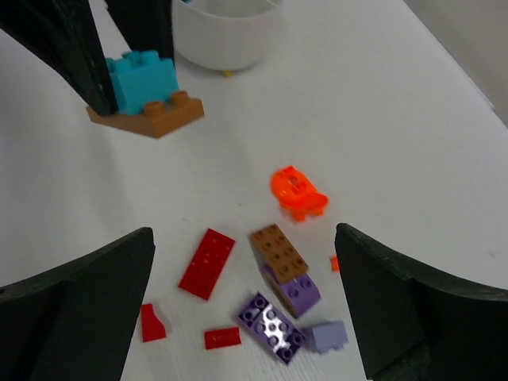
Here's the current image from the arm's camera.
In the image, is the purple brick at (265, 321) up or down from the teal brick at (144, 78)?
down
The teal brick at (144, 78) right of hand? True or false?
false
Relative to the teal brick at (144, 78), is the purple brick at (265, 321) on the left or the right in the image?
right
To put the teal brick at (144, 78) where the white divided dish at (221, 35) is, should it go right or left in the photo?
right
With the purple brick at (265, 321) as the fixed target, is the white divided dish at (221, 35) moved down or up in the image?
down
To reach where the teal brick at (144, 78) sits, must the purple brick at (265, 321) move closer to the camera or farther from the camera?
closer
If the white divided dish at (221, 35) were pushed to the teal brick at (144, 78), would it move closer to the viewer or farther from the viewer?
closer
